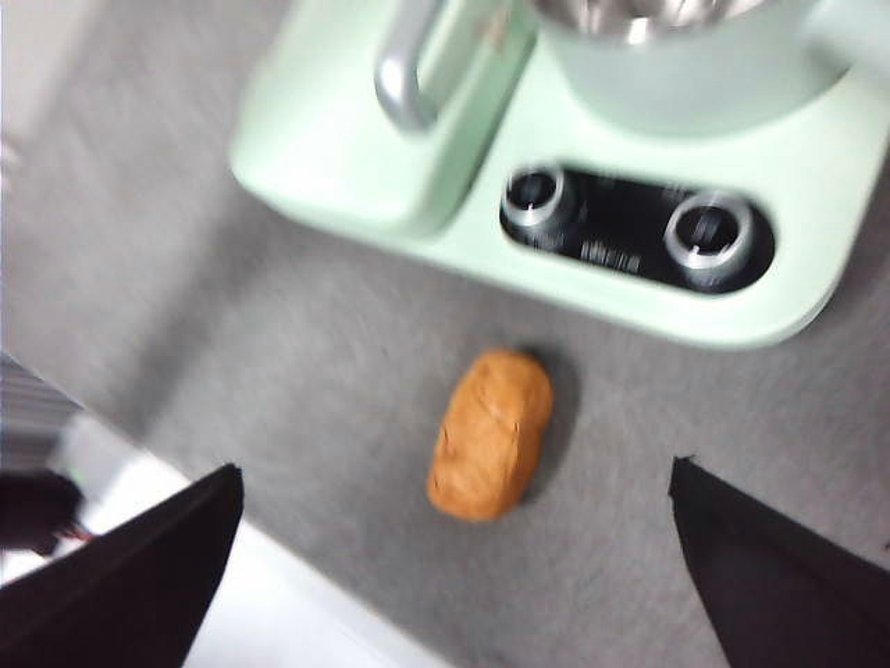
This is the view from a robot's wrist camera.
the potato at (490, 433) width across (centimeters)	5.5
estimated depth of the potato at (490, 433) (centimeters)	31.6
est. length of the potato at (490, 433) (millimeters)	93
